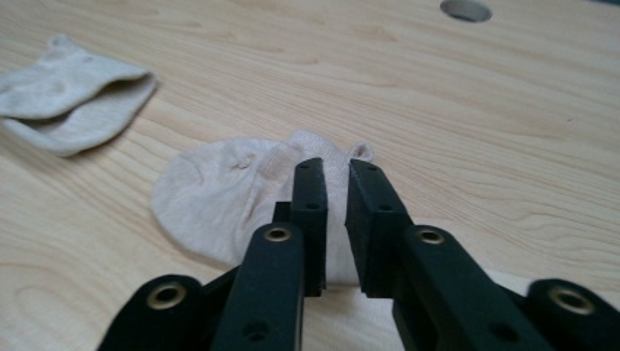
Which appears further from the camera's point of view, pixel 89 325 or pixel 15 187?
pixel 15 187

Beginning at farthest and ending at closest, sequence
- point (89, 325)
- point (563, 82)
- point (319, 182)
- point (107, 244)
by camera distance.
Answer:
point (563, 82), point (107, 244), point (89, 325), point (319, 182)

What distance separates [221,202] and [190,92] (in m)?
0.104

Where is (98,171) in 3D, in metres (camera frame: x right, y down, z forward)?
(-0.123, -0.002, 0.184)

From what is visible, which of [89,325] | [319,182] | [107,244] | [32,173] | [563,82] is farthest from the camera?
[563,82]

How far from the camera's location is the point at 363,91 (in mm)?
233

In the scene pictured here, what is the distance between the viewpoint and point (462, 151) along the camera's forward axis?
200 millimetres

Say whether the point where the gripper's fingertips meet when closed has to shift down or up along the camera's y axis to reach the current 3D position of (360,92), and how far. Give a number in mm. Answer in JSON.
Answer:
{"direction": "up", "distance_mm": 66}

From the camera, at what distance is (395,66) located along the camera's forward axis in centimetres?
25.2

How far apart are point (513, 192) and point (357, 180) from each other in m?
0.143

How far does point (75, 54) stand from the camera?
0.754ft

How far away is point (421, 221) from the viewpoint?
16.9cm

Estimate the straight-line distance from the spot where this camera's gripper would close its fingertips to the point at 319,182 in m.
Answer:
0.029

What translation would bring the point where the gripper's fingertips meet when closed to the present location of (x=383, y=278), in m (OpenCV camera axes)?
(0.008, 0.018, -0.038)

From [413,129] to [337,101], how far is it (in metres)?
0.056

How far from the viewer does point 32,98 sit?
0.194m

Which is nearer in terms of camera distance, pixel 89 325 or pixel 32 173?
pixel 89 325

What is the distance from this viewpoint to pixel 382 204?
72 mm

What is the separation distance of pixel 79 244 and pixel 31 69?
0.452 ft

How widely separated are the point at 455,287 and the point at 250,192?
4.94 inches

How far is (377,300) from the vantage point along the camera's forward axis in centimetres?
14.3

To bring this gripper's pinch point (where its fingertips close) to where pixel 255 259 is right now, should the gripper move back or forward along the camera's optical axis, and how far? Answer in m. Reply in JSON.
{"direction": "back", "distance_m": 0.052}

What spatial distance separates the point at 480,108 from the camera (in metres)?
0.225

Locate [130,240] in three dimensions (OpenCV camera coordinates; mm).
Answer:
(-89, 33, 158)

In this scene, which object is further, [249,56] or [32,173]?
[249,56]

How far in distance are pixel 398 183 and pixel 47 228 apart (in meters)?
0.188

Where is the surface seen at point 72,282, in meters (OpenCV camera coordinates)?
(-0.109, 0.050, 0.145)
